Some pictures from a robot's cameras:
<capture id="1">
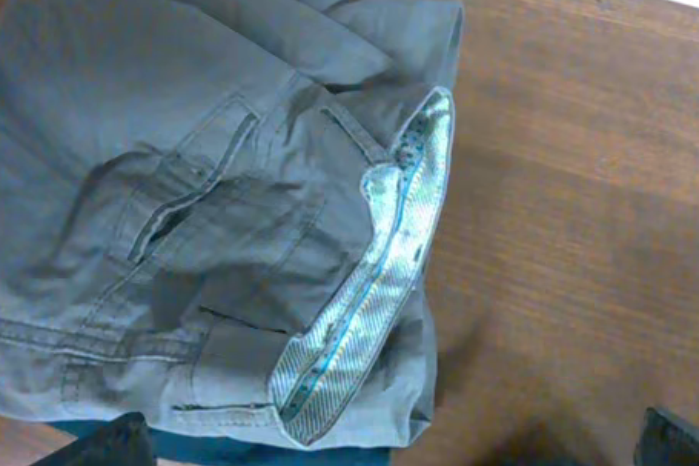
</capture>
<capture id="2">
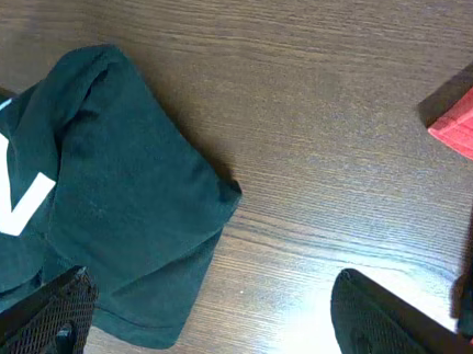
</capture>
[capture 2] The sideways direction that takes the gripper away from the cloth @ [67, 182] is right.
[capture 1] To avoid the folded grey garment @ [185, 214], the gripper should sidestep right.
